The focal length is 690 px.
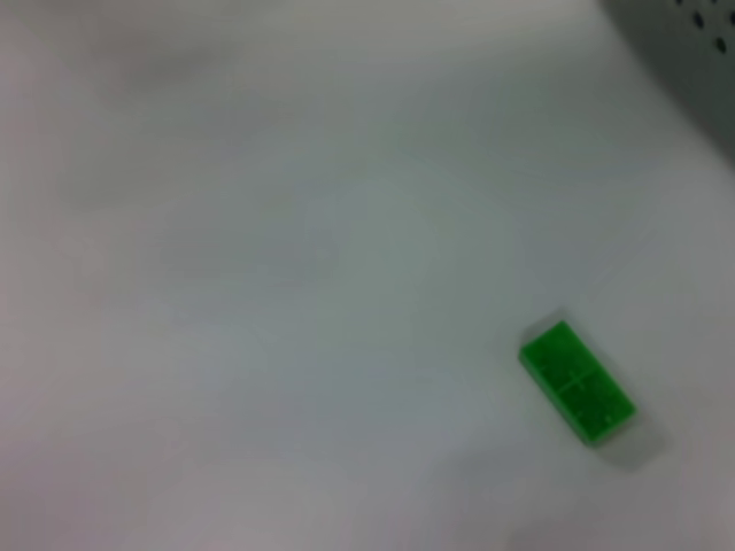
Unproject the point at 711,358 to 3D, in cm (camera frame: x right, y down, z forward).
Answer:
(10.1, 2.4, 21.1)

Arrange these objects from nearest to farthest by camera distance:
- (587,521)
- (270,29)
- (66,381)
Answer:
(587,521)
(66,381)
(270,29)

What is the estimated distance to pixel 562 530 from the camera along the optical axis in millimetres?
198

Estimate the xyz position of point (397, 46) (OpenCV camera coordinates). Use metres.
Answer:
(0.009, -0.086, 0.260)

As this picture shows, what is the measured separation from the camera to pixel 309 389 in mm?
218

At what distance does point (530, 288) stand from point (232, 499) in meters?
0.112

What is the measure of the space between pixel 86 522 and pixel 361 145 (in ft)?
0.492

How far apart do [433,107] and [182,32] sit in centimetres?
10.3

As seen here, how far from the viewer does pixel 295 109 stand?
255 mm

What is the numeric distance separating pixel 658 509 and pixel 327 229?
0.132 m

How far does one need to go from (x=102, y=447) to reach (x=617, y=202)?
182mm

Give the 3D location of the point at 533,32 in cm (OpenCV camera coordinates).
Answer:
(5.8, -9.0, 25.7)

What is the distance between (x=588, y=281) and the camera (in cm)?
22.3

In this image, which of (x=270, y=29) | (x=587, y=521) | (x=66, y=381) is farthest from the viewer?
(x=270, y=29)

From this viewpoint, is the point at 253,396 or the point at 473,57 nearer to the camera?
the point at 253,396

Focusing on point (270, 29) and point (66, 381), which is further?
point (270, 29)

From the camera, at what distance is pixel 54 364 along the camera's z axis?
22.9 cm

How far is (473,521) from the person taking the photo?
201 mm

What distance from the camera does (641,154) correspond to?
0.237 metres

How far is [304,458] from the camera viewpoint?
211 millimetres

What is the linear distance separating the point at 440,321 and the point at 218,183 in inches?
3.67

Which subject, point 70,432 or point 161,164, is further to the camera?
point 161,164

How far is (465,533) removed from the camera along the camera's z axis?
0.200 meters
